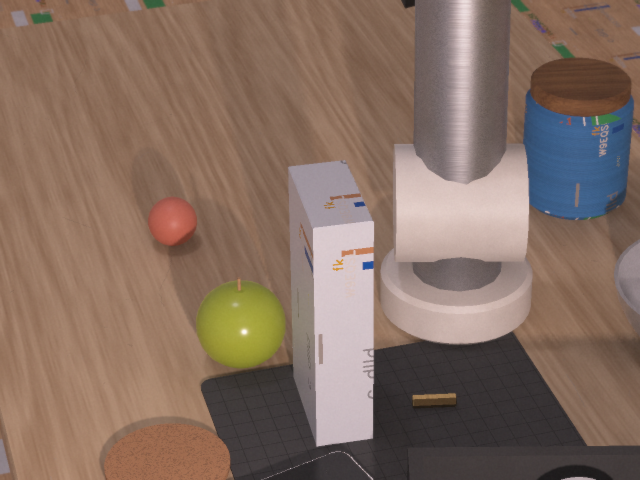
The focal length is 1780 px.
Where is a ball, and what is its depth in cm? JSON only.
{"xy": [172, 221], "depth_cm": 144.1}
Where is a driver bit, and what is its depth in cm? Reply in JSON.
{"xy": [434, 401], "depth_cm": 126.9}
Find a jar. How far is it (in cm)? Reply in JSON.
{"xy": [578, 137], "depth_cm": 144.5}
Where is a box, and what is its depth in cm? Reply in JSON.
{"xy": [332, 301], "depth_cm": 117.5}
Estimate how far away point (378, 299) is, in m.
1.396
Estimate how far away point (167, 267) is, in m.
1.440
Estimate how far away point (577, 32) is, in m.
3.693
